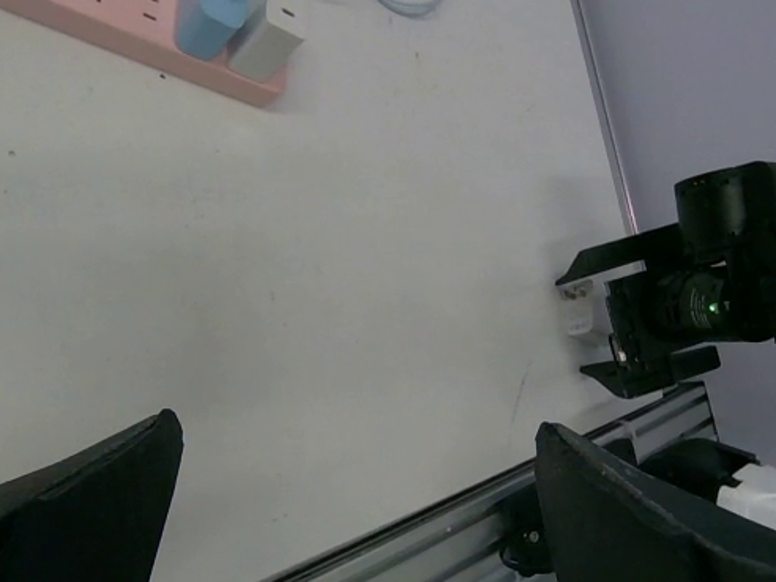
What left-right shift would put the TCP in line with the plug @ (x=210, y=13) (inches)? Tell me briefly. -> The arm's lateral step to align the jaws with the plug @ (x=210, y=13) is 3.7 in left.
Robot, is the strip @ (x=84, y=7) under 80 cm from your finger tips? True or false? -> True
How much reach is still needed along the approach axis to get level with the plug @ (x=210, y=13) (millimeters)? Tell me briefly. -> Along the tool axis, the plug @ (x=210, y=13) sits beyond the tool tip by 291 mm.
